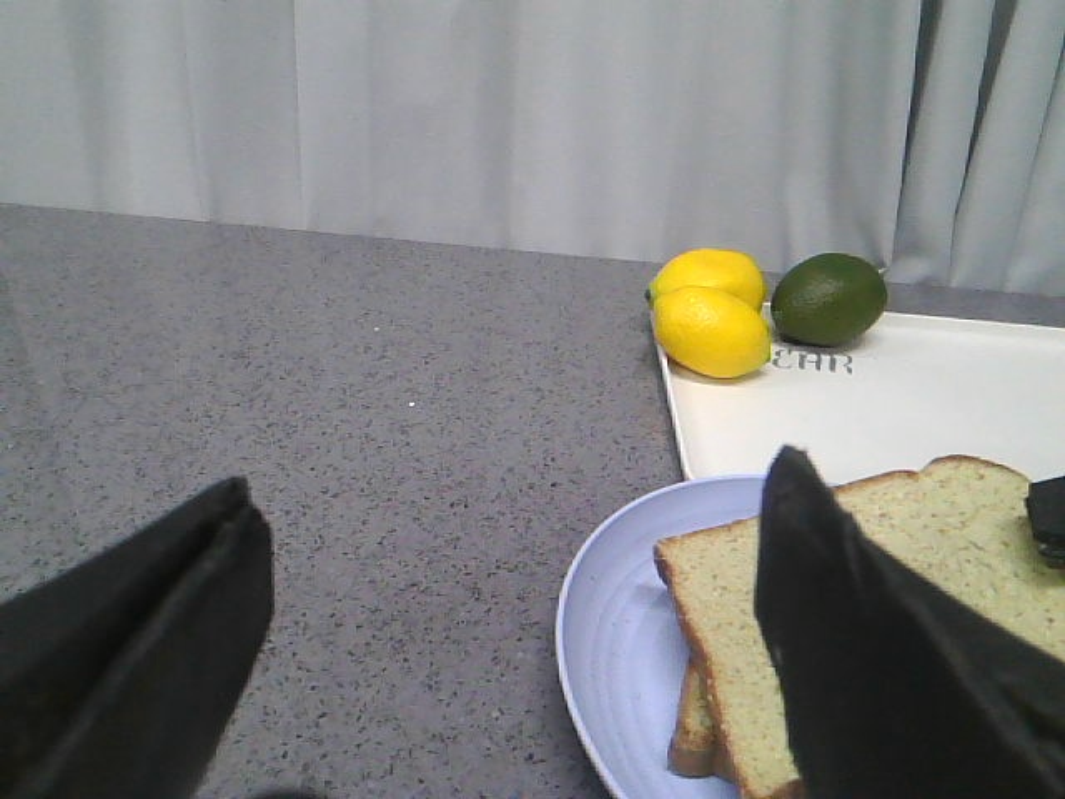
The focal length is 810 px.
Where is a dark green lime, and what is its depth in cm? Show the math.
Location: (829, 298)
Endpoints: (771, 300), (886, 300)
Size in pixels = 886 - 771 = 115 px
Physical size ≈ 7.8 cm
Depth = focal length * physical size / size in pixels = 810 * 7.8 / 115 = 54.9 cm
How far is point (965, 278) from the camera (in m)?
0.736
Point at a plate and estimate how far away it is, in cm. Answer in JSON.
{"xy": [616, 631], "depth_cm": 33.9}
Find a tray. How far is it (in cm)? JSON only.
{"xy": [866, 406], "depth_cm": 53.3}
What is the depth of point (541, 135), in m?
0.693
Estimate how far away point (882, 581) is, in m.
0.082
